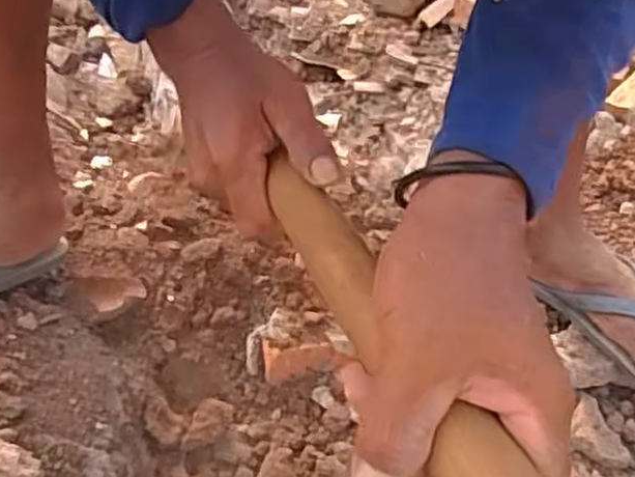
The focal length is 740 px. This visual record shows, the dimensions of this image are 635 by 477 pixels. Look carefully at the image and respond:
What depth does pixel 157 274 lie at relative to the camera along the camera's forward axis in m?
0.862

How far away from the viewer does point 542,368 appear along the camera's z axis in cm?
26.6

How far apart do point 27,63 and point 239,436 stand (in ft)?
1.426

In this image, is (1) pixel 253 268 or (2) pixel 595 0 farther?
(1) pixel 253 268

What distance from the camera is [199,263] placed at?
34.08 inches

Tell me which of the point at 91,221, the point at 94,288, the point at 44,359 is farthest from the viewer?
the point at 91,221

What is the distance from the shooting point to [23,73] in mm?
670

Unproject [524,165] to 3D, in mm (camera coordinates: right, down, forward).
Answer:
(84, -29, 292)

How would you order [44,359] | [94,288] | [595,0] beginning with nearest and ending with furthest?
[595,0] < [44,359] < [94,288]

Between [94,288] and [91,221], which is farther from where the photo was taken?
[91,221]

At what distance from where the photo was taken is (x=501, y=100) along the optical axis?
0.988ft

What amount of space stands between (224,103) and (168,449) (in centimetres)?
47.8

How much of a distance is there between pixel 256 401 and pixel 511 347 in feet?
2.002

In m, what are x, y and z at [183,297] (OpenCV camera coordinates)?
(-0.149, 0.066, 0.850)

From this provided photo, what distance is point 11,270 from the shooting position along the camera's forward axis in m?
0.746

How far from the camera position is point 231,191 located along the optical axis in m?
0.426

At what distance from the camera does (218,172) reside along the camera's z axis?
0.429 m

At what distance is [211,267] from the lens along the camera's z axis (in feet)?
2.849

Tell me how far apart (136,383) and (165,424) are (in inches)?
2.14

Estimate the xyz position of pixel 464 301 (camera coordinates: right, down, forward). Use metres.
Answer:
(0.054, 0.023, 0.266)

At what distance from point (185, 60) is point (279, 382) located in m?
0.477

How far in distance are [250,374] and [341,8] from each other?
85.4 cm
